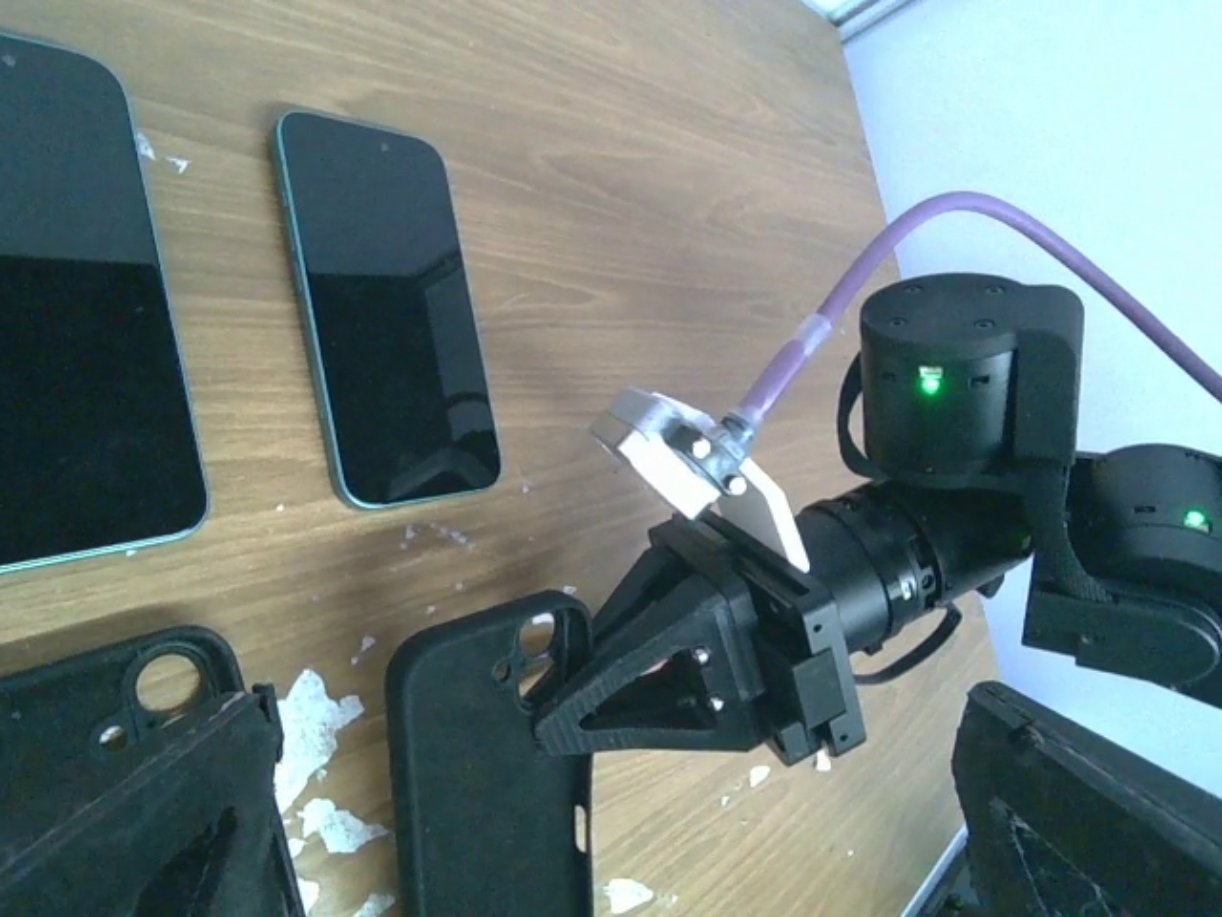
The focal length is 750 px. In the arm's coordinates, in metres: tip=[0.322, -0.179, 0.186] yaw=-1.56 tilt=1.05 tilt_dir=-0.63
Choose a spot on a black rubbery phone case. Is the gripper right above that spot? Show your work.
Black rubbery phone case: at (485, 839)
Spot straight below the gripper: (174, 728)
Offset right in the image ≈ 0.093 m
Offset up in the image ≈ -0.036 m
Image right, in the arm's axes = (cos(yaw), sin(yaw)) = (cos(-1.56), sin(-1.56)) = (0.011, -1.000)
Image up, in the arm's axes = (-sin(yaw), cos(yaw)) = (1.000, 0.011)
Move = offset right * image right + offset up * image up = 0.093 * (0.011, -1.000) + (-0.036) * (1.000, 0.011) = (-0.035, -0.093) m
Goal = tip + move = (0.322, -0.179) + (-0.035, -0.093) = (0.287, -0.272) m
Distance to move = sqrt((-0.035)^2 + (-0.093)^2) = 0.099 m
Lined up (within 0.02 m)? 0.099 >= 0.02, so no
